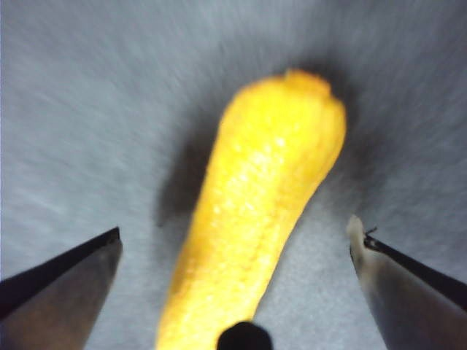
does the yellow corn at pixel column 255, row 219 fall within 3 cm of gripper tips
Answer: yep
